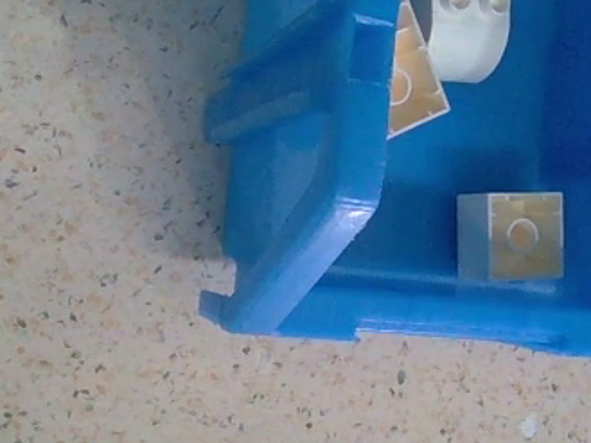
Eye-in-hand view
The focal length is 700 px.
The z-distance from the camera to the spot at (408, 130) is 0.273 meters.
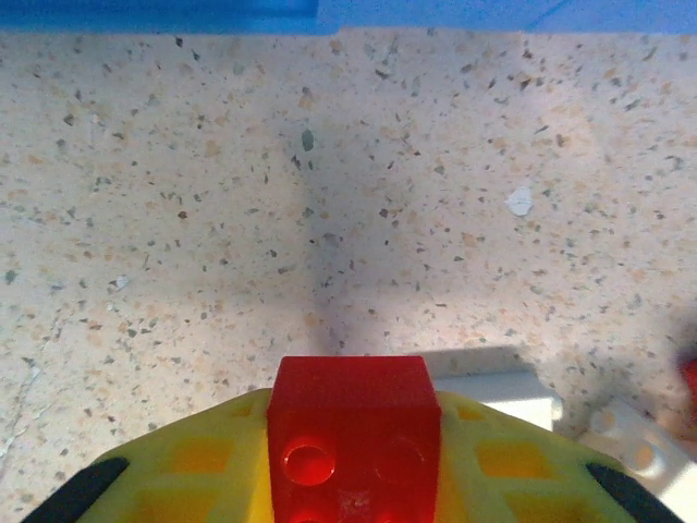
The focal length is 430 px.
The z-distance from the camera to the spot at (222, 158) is 0.117 meters.
